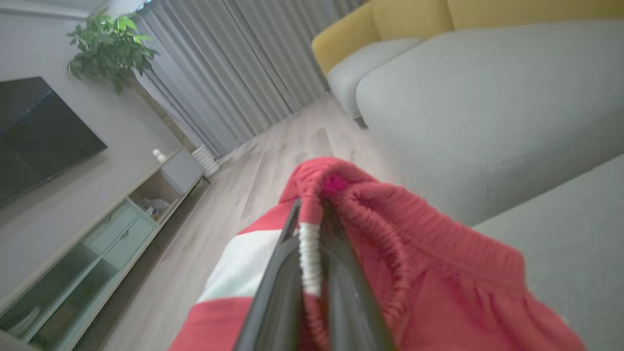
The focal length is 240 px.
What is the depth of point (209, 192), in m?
2.470
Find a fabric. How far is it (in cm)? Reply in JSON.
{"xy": [493, 106], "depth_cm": 47.5}
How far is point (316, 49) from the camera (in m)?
2.406
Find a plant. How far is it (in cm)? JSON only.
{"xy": [113, 54], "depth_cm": 221.3}
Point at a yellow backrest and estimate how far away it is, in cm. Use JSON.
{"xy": [406, 18], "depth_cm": 157.1}
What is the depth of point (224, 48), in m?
2.992
